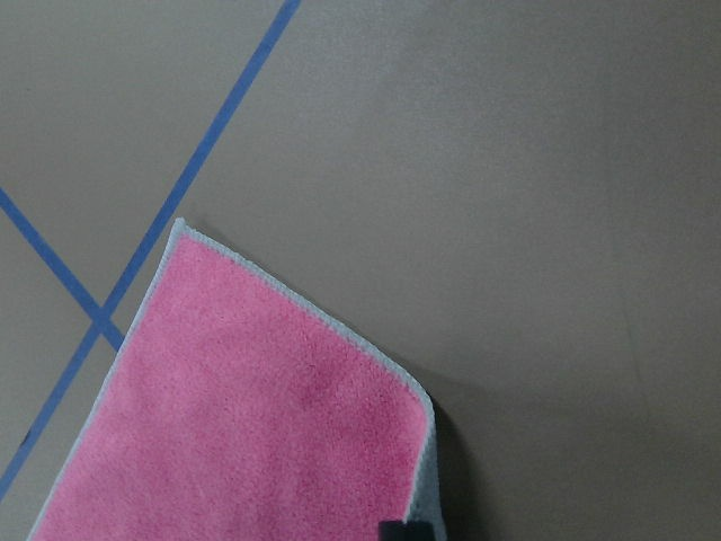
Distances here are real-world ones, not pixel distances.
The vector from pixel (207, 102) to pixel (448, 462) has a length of 22.9 cm.
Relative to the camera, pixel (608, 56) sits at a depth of 20.2 cm.
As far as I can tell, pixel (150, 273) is 29.6 cm from the camera.
